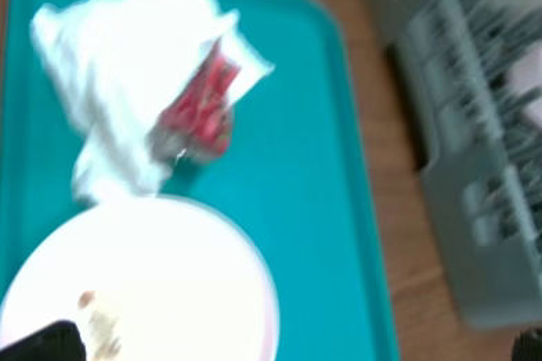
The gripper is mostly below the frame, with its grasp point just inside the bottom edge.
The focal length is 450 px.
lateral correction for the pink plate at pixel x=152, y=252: left
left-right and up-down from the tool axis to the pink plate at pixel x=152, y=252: left by 0.111 m, down by 0.121 m
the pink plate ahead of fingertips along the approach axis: 0.211 m
